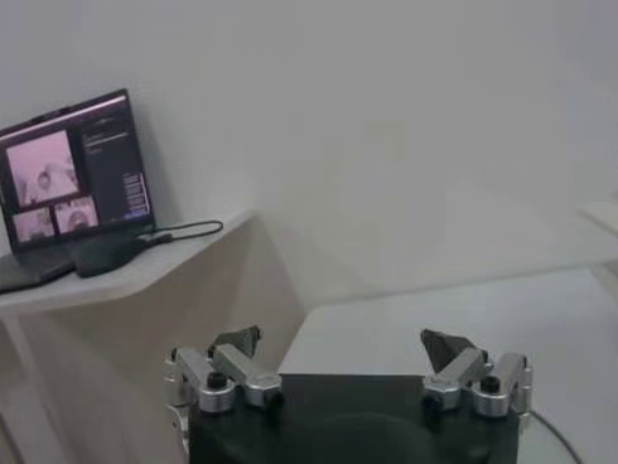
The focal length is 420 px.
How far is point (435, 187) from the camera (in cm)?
67.4
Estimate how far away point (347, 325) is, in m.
0.662
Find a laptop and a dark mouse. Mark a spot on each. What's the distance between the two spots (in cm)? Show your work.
Laptop: at (64, 158), depth ≈ 79.5 cm
Dark mouse: at (104, 255), depth ≈ 52.1 cm
Difference across the image ≈ 28.3 cm
Depth difference = 79.5 - 52.1 = 27.4 cm
Straight-line distance = √(difference across the image² + depth difference²) = √(28.3² + 27.4²) = 39.4 cm
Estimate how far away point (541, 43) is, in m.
0.596
